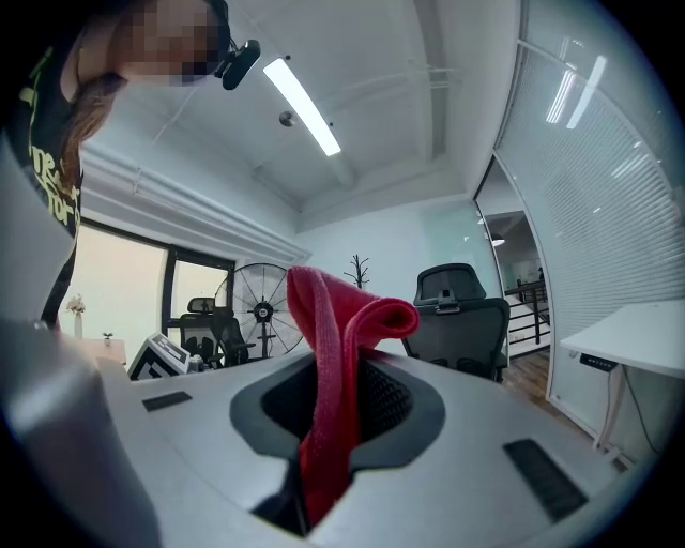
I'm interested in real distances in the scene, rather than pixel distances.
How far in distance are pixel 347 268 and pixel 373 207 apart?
1134mm

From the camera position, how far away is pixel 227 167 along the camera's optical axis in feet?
5.99

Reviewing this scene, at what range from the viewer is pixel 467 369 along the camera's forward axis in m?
0.59

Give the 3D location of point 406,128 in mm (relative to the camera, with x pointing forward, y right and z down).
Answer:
(1982, 1006, -2254)

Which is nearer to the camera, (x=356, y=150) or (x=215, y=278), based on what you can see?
(x=215, y=278)

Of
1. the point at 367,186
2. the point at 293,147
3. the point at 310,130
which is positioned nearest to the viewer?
the point at 310,130

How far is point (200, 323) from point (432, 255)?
294.0cm

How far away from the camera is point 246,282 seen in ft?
4.04

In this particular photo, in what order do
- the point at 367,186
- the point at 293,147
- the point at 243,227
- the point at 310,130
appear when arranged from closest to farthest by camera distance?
the point at 310,130 < the point at 243,227 < the point at 293,147 < the point at 367,186

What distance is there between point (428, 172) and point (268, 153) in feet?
8.77

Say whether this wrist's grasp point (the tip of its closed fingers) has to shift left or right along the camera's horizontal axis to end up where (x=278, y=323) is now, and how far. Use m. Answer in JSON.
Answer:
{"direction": "left", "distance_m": 0.549}

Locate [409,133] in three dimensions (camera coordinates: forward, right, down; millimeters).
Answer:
(2055, 1085, -2243)

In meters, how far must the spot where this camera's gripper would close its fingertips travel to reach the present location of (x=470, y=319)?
0.74

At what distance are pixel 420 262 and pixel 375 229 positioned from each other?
87.2 cm

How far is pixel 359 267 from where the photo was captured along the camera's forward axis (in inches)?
92.36

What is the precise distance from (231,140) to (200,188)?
929 millimetres

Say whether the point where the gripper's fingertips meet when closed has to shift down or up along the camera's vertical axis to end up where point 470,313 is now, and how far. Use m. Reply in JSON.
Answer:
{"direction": "down", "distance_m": 0.127}

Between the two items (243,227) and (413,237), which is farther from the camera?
(413,237)

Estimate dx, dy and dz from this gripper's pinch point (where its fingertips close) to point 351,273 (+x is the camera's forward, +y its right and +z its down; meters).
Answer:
(2.330, 0.138, -0.008)

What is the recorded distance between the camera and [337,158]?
2.29m

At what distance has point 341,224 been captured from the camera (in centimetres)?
280.1

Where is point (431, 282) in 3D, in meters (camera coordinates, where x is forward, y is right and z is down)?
(0.752, 0.447, 0.058)

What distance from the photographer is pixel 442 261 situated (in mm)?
1971

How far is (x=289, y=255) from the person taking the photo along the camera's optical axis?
9.432 ft

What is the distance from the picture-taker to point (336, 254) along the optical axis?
2704 mm

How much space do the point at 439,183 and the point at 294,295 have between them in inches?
118.76

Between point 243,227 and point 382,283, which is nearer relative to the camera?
point 243,227
